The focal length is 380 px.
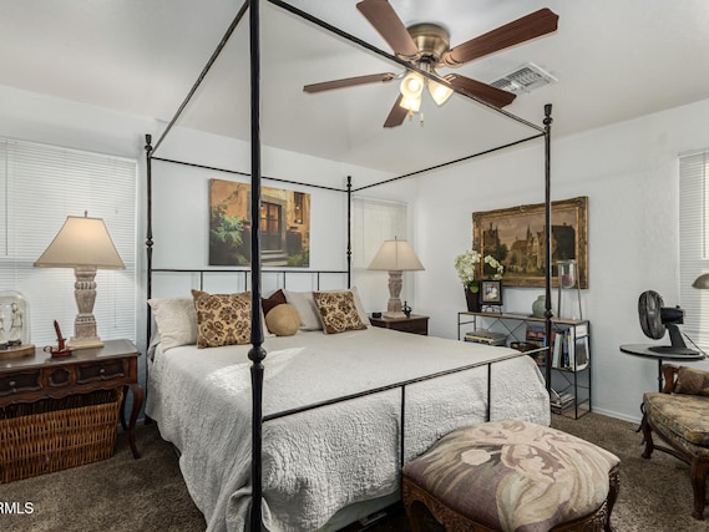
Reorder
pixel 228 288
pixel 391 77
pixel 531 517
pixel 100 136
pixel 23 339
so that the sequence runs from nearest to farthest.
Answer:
1. pixel 531 517
2. pixel 391 77
3. pixel 23 339
4. pixel 100 136
5. pixel 228 288

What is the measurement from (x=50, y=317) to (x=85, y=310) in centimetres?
34

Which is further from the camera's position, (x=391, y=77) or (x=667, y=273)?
(x=667, y=273)

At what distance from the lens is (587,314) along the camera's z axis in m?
3.48

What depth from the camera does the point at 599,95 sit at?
270cm

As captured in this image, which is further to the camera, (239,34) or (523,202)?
(523,202)

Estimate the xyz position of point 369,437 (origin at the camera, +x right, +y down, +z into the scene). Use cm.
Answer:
(6, 69, 153)

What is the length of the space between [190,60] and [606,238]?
3.49m

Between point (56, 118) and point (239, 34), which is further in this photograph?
point (56, 118)

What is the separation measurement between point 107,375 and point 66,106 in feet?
6.38

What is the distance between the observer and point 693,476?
6.43 feet

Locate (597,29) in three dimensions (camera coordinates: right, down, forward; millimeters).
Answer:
(1215, -1186, 1938)

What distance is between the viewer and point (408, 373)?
185 cm

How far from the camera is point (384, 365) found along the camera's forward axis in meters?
2.01

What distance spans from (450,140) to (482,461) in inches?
115

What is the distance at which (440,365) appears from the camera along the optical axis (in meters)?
2.00

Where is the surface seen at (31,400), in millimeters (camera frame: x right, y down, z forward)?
(-1786, 744, 2046)

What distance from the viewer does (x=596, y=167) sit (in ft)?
11.2

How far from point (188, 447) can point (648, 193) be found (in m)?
3.71

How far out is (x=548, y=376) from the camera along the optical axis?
241cm

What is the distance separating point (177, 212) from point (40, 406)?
5.36ft

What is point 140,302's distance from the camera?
9.72 ft

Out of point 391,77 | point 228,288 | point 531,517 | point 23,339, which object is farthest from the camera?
point 228,288
